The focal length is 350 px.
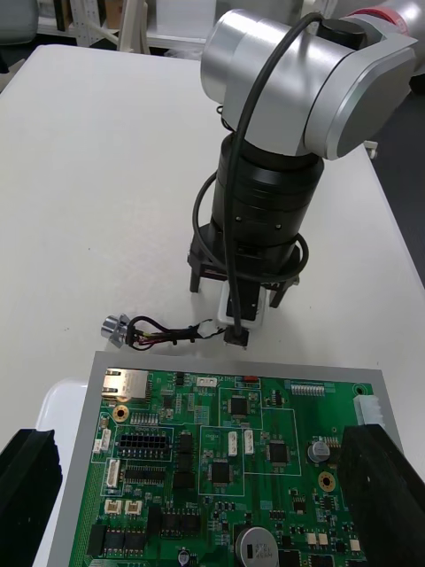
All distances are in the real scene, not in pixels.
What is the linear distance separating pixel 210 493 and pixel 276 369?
0.082 meters

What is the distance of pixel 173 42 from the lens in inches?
94.10

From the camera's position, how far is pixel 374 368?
0.408m

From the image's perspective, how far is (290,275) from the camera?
32.7 cm

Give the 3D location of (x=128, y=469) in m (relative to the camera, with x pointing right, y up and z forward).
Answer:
(-0.043, -0.099, 0.182)

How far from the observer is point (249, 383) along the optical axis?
21.9cm

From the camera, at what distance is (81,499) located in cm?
17.3

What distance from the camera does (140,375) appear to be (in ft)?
0.663

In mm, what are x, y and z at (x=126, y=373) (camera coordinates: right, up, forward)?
(-49, -54, 203)

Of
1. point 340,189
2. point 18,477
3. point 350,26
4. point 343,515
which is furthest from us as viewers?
point 340,189

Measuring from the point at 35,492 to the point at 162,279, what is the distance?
37.5 cm

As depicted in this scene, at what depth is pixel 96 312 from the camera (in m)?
0.424

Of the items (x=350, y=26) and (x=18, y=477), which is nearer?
(x=18, y=477)

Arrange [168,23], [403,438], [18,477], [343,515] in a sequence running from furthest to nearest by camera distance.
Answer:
[168,23], [403,438], [343,515], [18,477]

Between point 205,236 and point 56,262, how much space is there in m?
0.218

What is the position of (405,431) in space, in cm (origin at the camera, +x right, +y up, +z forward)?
(20.8, -15.9, 36.6)

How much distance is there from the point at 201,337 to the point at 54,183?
13.50 inches

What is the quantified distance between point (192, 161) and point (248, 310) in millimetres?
372

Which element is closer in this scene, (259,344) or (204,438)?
(204,438)

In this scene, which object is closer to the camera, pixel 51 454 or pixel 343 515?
pixel 51 454

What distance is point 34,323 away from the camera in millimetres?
404

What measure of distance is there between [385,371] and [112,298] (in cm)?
34.1

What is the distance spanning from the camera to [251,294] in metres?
0.319
